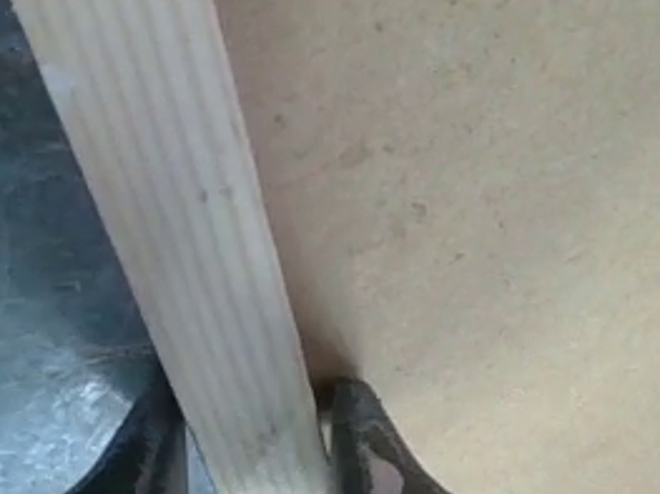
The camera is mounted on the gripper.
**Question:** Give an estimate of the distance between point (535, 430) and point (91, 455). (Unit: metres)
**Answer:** Around 0.076m

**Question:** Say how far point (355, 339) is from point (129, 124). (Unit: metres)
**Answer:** Around 0.056m

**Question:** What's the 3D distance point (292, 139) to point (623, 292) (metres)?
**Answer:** Around 0.069m

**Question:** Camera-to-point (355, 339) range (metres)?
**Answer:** Around 0.151m

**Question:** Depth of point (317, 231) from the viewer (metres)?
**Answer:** Around 0.134m

